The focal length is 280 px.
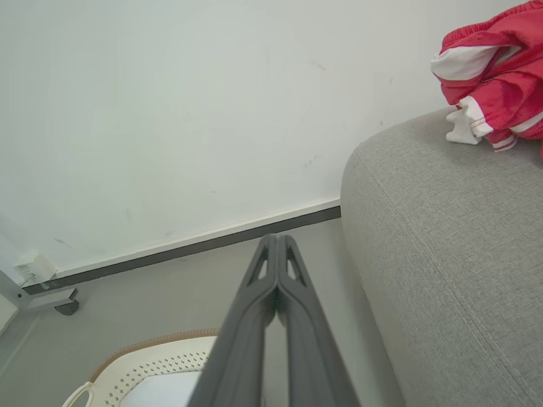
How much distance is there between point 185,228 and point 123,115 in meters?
0.352

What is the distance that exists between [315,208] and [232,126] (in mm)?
326

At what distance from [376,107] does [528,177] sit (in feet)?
1.593

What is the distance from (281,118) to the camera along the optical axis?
691mm

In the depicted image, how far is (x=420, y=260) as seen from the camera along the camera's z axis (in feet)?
0.835

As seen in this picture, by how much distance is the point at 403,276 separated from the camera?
26.9 cm

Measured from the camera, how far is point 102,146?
721 mm

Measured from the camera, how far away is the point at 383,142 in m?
0.426

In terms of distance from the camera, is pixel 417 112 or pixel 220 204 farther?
pixel 220 204

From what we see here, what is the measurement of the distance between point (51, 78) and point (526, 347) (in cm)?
90.3

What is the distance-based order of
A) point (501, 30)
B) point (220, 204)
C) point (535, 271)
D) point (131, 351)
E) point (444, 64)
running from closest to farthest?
point (535, 271) < point (501, 30) < point (444, 64) < point (131, 351) < point (220, 204)

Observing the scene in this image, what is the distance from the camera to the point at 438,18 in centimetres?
58.0

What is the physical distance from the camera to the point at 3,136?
70.1 cm

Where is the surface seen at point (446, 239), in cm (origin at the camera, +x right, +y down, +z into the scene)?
(16.1, 3.3, 24.4)

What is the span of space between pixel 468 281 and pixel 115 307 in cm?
90.2

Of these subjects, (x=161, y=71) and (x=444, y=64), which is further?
(x=161, y=71)

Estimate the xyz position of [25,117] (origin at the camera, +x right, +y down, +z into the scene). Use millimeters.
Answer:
(-604, -211, 679)

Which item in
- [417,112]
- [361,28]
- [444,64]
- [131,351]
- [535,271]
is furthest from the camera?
[417,112]

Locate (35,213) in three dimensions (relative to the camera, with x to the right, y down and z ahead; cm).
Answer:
(-71.2, 2.9, 82.2)

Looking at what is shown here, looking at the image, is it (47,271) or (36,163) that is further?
(47,271)

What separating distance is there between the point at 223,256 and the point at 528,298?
0.766 meters

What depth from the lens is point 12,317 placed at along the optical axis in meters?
0.774

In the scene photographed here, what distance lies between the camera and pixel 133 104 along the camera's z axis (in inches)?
26.41
